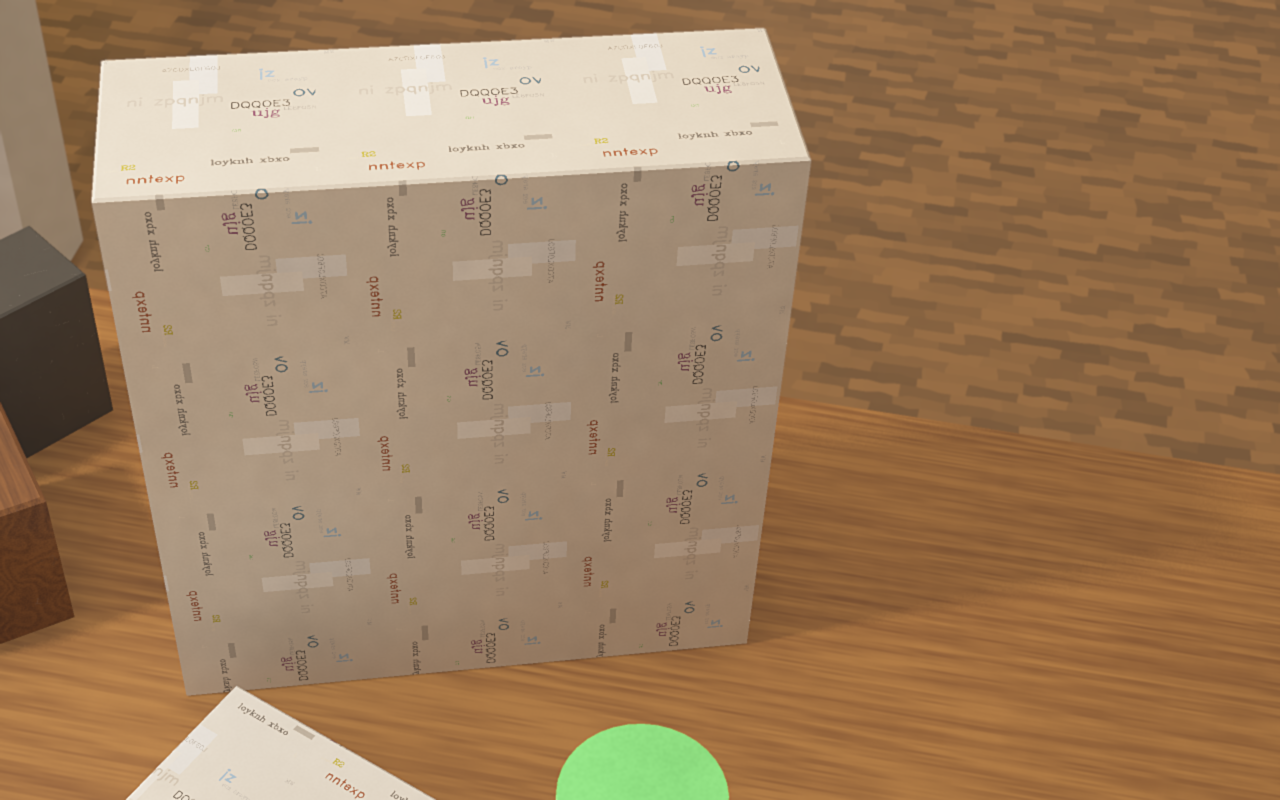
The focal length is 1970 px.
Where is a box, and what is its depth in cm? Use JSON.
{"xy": [452, 345], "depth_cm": 54.3}
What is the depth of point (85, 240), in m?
2.163
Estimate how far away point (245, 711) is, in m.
0.593
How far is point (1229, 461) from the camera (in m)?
2.000
